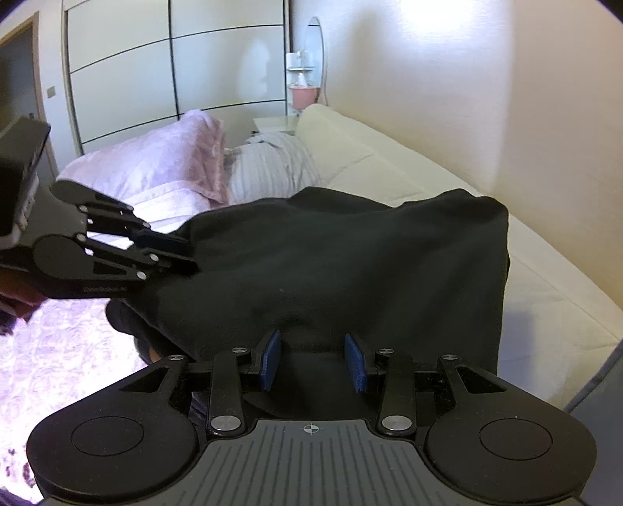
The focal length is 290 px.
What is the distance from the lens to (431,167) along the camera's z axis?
23.01 inches

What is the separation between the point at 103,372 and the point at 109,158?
0.746m

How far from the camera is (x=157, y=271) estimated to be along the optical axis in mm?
216

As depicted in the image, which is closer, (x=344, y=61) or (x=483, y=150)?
(x=483, y=150)

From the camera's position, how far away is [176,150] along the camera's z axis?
2.439ft

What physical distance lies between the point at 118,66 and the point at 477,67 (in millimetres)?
2215

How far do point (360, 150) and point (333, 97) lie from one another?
696 millimetres

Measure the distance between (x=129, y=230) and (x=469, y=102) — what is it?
0.722 meters

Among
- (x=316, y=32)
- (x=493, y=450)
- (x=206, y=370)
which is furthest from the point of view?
(x=316, y=32)

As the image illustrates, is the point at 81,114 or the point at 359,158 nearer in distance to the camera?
the point at 359,158

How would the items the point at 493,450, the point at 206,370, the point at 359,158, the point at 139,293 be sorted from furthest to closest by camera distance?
the point at 359,158, the point at 139,293, the point at 206,370, the point at 493,450

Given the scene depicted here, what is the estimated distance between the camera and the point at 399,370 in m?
0.082

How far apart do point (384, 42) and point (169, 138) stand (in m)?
0.793

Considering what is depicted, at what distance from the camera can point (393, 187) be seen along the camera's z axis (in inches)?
24.14

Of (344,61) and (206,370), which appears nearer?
(206,370)

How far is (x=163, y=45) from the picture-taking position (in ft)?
4.584

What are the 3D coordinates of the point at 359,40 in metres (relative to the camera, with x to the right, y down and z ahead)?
(0.214, -0.925, 0.867)

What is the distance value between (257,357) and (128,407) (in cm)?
5.1

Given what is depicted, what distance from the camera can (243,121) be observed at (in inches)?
76.18

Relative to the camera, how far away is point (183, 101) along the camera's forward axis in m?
1.715

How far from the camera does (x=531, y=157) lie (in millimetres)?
414

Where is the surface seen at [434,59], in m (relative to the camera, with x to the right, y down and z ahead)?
(0.348, -0.575, 0.567)

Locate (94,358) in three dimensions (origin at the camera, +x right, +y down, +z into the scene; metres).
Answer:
(-0.514, 0.209, 0.554)
